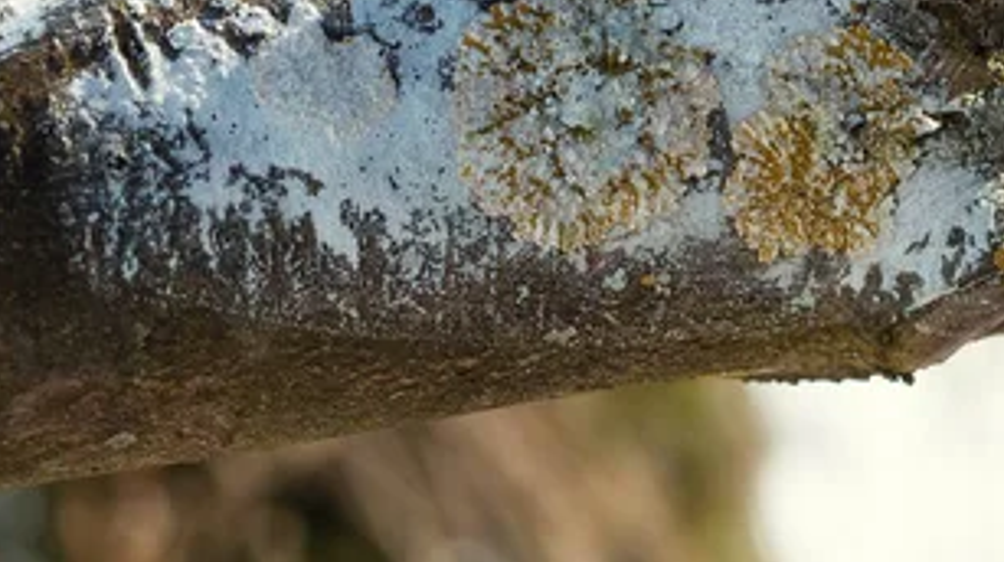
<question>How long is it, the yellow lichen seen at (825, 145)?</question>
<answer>0.025 metres</answer>
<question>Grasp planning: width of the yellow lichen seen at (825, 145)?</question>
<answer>0.016 metres</answer>
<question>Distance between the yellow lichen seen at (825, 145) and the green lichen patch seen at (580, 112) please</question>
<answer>0.025 metres</answer>
